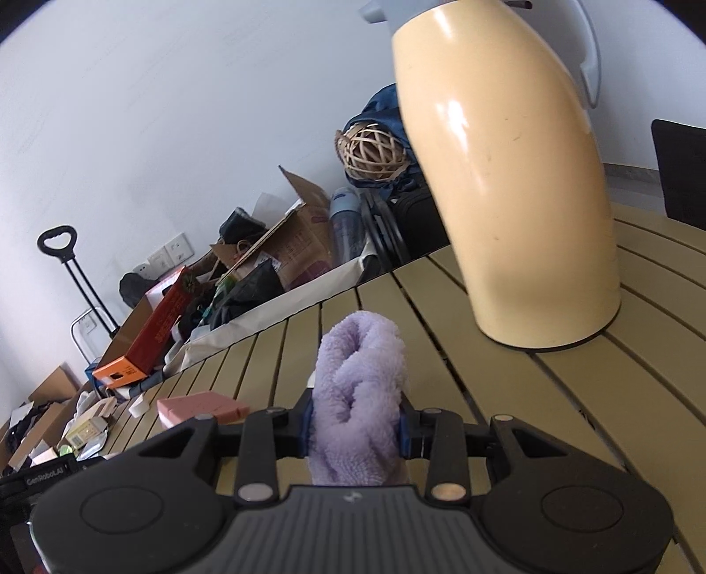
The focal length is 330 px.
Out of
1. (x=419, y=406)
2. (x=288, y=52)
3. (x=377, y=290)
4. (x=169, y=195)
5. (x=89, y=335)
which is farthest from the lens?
(x=89, y=335)

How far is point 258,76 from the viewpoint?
2.607 feet

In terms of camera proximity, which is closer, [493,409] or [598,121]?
[493,409]

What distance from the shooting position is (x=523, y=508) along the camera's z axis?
47mm

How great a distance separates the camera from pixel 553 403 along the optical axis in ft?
0.574

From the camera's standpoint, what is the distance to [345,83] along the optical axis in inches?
32.59

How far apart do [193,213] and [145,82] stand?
552 mm

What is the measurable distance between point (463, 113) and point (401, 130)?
68.4cm

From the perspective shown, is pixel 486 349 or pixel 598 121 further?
pixel 598 121

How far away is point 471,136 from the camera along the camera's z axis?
15.9 centimetres

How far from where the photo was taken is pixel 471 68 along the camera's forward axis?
13.6 centimetres

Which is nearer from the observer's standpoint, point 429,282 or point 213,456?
point 213,456

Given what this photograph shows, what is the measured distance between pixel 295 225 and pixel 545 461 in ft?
2.101

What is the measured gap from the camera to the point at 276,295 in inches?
22.82

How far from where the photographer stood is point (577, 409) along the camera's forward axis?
0.542 feet

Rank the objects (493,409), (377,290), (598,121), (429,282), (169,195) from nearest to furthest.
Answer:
(493,409) < (429,282) < (377,290) < (169,195) < (598,121)

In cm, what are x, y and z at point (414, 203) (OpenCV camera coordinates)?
(12.9, -24.5, 66.1)

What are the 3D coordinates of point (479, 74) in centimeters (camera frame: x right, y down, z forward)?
(7.0, -13.6, 13.6)

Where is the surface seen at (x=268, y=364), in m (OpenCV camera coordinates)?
(-0.110, 0.059, 0.410)

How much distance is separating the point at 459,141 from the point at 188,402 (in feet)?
1.098

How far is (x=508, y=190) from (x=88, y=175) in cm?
135.2

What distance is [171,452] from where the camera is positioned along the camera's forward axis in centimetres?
7.3

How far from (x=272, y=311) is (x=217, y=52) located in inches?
36.65
